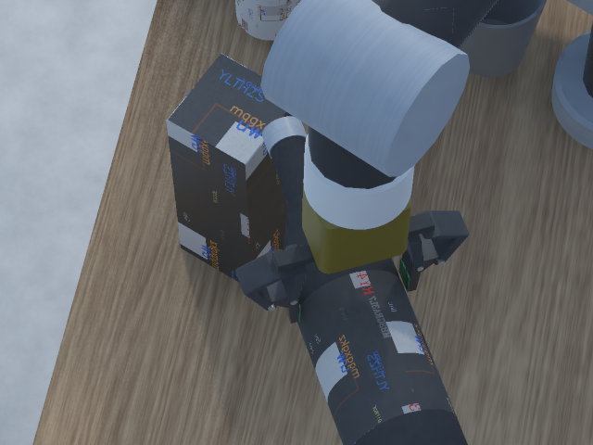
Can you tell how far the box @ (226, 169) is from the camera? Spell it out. One hundred sixty-four centimetres
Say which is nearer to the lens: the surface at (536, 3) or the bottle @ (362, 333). The bottle @ (362, 333)
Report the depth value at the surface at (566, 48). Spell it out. One hundred eighty-six centimetres
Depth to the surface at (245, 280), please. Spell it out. One hundred forty-six centimetres
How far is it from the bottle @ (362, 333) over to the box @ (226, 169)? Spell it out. Twenty-two centimetres
